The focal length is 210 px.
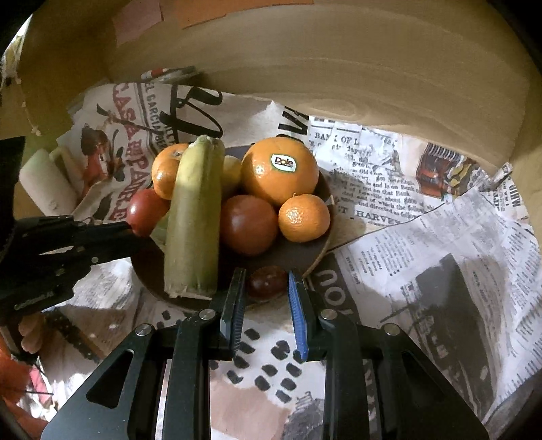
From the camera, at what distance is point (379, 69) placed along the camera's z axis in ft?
0.557

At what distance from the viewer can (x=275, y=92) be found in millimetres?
254

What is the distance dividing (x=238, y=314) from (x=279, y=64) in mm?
285

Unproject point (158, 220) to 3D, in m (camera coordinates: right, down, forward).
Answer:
(-0.091, -0.003, 0.163)

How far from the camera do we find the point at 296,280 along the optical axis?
0.106m

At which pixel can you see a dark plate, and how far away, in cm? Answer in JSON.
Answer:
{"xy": [315, 250], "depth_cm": 14.5}

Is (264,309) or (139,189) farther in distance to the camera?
(139,189)

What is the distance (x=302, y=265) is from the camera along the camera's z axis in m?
0.140

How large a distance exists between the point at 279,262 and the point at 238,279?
0.051m

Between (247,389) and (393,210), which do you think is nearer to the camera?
(247,389)

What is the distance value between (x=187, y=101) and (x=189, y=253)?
20.0 centimetres

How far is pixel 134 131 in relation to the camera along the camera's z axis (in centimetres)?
23.7

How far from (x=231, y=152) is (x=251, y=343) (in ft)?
0.683

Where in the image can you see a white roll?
(47, 190)

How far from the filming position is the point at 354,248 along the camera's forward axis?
15.8 centimetres

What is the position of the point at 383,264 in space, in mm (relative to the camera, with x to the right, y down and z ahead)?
(94, 32, 146)

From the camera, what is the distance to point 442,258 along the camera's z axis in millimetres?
136

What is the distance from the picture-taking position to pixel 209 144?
13.8cm

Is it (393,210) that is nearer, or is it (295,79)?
(393,210)
